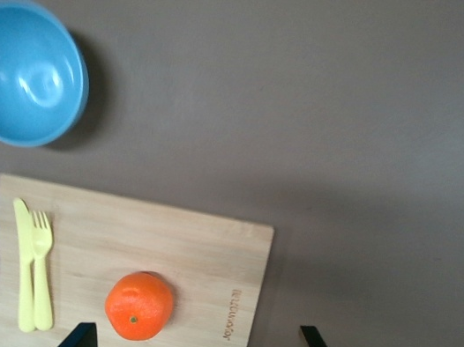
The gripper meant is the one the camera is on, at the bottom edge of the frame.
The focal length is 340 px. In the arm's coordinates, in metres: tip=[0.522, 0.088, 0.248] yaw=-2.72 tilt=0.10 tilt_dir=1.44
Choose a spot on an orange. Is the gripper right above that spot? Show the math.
Orange: pixel (139, 305)
Going straight down, the gripper lands at: (221, 232)
Gap right in the image ≈ -0.088 m
Gap up in the image ≈ -0.068 m
Image right, in the arm's axes = (cos(yaw), sin(yaw)) = (cos(-2.72), sin(-2.72)) = (-0.912, -0.409)
Image up, in the arm's axes = (-sin(yaw), cos(yaw)) = (0.409, -0.912)
Move = gap right * image right + gap up * image up = -0.088 * (-0.912, -0.409) + (-0.068) * (0.409, -0.912) = (0.052, 0.098) m
Goal = tip + move = (0.522, 0.088) + (0.052, 0.098) = (0.574, 0.186) m
Length of the move = sqrt(0.052^2 + 0.098^2) = 0.111 m
Lined up (within 0.02 m)? 0.111 >= 0.02, so no
